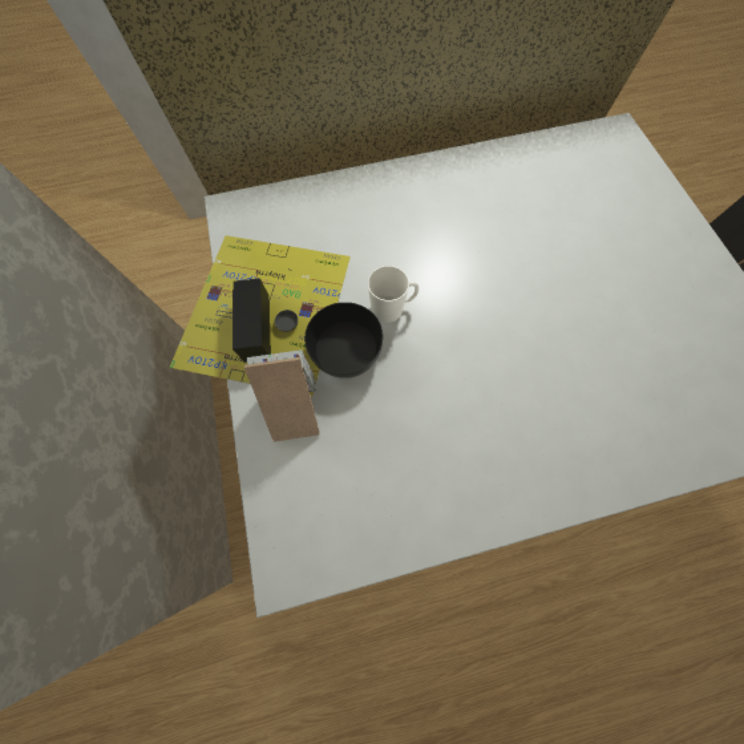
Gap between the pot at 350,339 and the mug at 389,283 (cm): 1.5
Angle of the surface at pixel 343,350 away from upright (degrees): 90
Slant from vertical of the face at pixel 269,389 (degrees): 31
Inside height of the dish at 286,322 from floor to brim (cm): 1.3
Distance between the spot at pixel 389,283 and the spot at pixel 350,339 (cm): 15.3
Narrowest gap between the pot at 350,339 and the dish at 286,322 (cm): 4.7
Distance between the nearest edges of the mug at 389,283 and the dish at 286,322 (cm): 16.5
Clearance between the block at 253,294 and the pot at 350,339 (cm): 8.6
